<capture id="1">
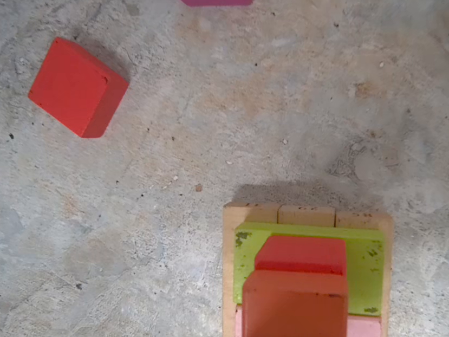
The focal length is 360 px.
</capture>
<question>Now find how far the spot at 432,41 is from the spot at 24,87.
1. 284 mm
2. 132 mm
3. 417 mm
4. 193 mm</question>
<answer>4</answer>
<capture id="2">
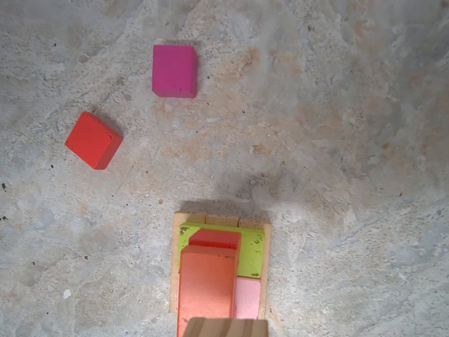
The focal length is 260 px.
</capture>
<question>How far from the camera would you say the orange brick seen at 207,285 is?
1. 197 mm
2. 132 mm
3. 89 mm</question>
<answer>2</answer>
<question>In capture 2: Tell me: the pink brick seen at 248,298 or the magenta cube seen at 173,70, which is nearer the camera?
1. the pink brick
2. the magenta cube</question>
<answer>1</answer>
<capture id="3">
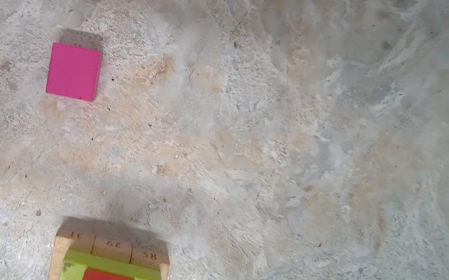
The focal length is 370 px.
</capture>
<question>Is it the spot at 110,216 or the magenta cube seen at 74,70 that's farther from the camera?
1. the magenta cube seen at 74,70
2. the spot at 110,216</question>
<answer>2</answer>
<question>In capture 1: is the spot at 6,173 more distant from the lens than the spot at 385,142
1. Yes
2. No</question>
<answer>1</answer>
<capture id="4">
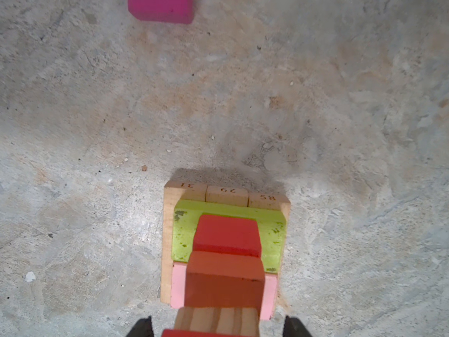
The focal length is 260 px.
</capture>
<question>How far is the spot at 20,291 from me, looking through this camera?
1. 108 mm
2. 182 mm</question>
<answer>2</answer>
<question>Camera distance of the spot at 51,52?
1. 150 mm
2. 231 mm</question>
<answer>1</answer>
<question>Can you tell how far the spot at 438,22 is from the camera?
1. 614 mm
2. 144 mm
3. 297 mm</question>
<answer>2</answer>
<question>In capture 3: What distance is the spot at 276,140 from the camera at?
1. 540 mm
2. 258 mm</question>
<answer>2</answer>
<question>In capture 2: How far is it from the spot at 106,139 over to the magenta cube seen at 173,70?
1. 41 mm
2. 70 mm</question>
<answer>2</answer>
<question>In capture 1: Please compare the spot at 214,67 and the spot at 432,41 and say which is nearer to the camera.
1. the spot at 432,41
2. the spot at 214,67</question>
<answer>1</answer>
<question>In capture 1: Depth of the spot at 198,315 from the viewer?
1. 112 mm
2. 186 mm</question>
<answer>2</answer>
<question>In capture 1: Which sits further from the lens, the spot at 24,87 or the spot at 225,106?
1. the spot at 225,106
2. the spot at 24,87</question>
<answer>2</answer>
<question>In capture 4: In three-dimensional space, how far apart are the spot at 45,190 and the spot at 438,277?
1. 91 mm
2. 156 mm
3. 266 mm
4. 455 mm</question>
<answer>3</answer>
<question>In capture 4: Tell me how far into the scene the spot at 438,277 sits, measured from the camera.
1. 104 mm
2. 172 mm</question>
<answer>2</answer>
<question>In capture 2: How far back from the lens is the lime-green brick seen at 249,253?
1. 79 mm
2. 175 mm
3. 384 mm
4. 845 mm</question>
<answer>2</answer>
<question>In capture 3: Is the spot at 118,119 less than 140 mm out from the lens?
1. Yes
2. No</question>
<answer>2</answer>
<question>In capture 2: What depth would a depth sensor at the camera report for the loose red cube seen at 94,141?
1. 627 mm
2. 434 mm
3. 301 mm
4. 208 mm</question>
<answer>4</answer>
